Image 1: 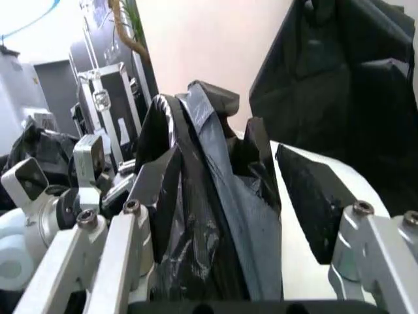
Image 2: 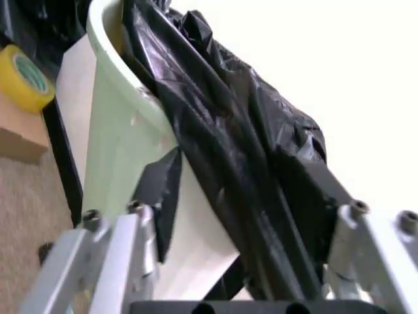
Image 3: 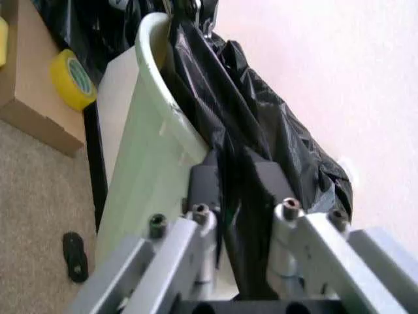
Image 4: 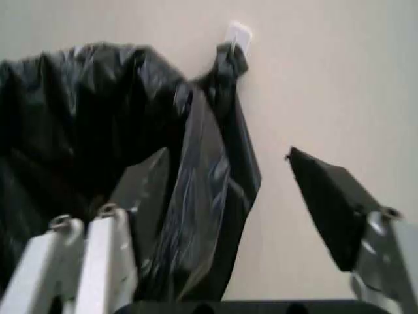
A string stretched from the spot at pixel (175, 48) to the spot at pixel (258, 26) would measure 7 inches.
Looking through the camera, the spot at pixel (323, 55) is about 16 inches away.
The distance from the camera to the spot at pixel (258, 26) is 17 inches.
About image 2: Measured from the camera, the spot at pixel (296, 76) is 21 inches away.
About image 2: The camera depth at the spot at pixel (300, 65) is 21 inches.
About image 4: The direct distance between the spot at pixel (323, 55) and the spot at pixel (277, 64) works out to 3 inches.
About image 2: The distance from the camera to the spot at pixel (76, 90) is 27 inches.
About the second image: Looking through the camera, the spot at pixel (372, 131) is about 19 inches away.
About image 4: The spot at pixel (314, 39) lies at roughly 16 inches from the camera.
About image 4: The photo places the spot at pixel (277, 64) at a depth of 17 inches.
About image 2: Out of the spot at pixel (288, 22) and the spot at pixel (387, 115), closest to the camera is the spot at pixel (387, 115).
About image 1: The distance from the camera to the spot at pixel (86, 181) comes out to 12 inches.
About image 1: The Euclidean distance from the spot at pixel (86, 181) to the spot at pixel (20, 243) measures 5 inches.
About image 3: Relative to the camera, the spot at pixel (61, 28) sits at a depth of 24 inches.
